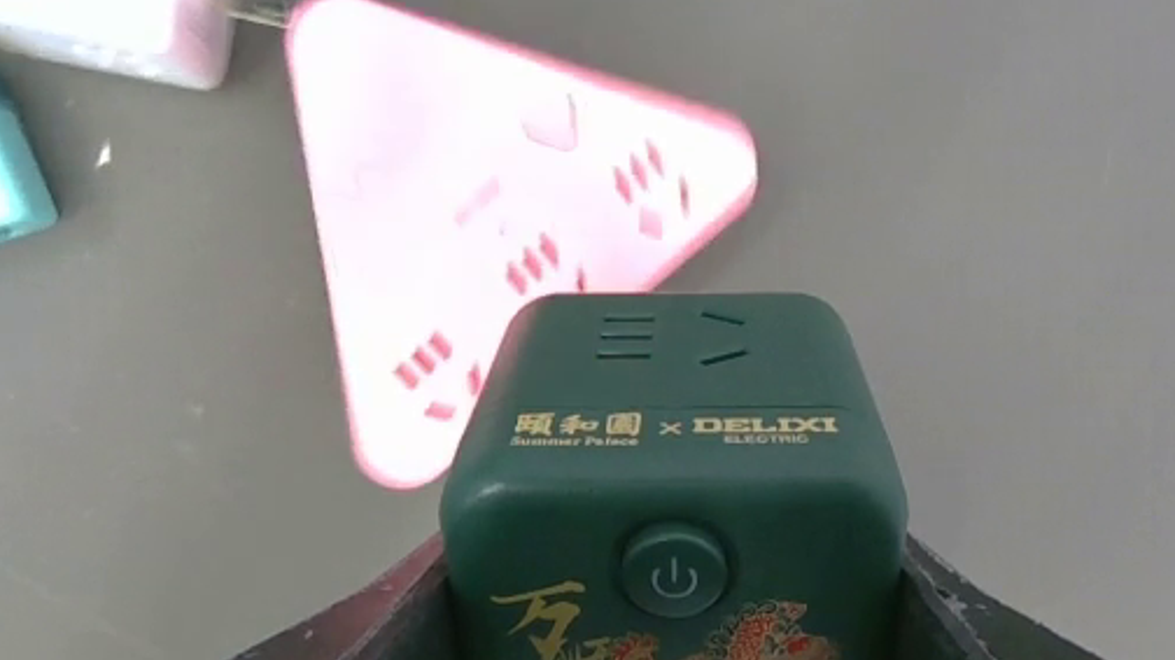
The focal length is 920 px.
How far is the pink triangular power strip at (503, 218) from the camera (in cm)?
27.1
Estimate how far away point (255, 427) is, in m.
0.28
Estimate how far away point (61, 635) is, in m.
0.28
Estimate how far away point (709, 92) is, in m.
0.31
